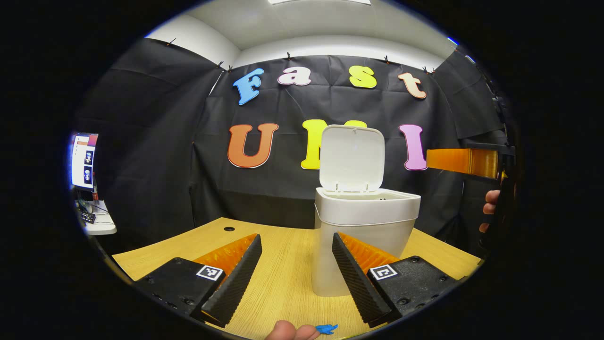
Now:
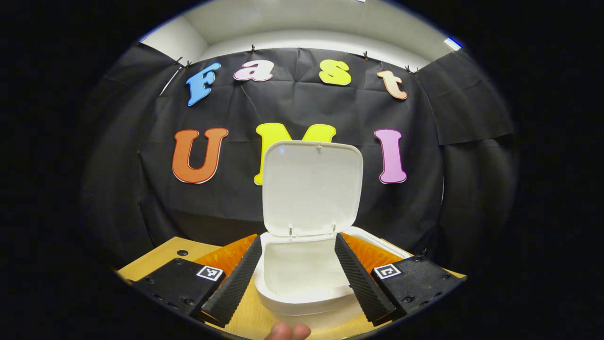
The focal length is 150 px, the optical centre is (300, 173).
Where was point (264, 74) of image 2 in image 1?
[304, 79]
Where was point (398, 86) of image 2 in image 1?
[418, 87]
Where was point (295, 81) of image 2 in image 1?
[330, 85]
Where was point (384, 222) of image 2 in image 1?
hidden
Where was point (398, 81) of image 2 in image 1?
[417, 82]
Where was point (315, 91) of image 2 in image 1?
[348, 94]
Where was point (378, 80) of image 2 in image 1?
[400, 82]
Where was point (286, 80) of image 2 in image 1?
[323, 85]
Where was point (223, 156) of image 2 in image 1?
[275, 145]
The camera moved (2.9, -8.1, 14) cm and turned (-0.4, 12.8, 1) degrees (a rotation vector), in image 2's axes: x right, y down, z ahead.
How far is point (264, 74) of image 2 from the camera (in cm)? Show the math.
In image 1: (304, 79)
Lens distortion: too large to triangulate
Depth: about 63.3 cm
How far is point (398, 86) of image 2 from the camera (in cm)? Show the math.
In image 1: (418, 87)
Lens distortion: too large to triangulate
Depth: about 65.6 cm
